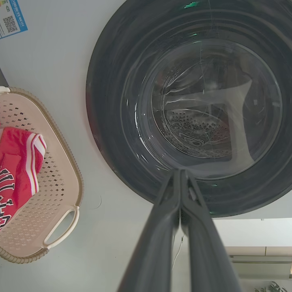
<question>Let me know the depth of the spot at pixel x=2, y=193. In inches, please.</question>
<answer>15.1 in</answer>
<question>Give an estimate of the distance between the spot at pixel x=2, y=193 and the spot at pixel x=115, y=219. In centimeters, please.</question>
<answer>28.4 cm</answer>
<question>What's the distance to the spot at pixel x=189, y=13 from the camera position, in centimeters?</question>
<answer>31.4 cm</answer>
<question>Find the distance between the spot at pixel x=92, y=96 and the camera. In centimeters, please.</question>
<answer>38.2 cm</answer>
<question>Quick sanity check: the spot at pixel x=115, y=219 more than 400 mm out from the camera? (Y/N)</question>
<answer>Y</answer>
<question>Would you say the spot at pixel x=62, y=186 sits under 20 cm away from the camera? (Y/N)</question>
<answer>N</answer>
